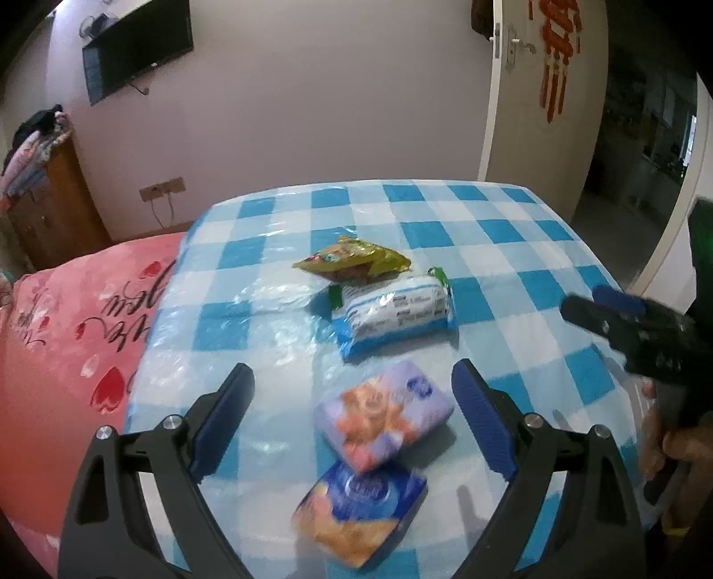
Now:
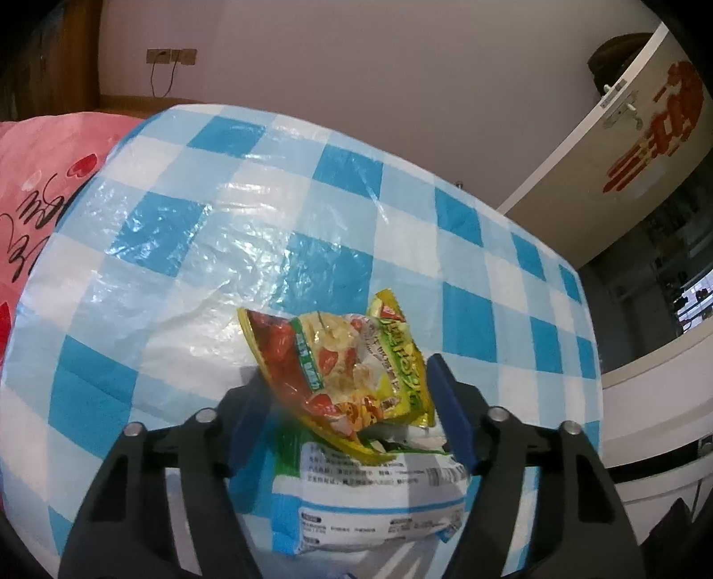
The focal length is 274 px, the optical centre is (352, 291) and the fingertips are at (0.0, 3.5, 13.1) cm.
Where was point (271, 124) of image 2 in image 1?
[277, 193]
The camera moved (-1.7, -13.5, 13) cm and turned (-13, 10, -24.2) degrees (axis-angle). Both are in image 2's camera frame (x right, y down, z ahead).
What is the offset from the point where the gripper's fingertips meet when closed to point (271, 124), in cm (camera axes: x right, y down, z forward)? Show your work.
In image 1: (277, 193)
Lens distortion: too large to triangulate
Depth ≈ 21.6 cm
Right of the camera ≈ -7.6 cm
Down from the camera ≈ -15.8 cm
Offset = (right, down, depth) − fingertips = (-7.6, -15.8, 21.6) − (0.0, 3.5, 13.1) = (-7.6, -19.3, 8.5) cm
Between the fingers? no
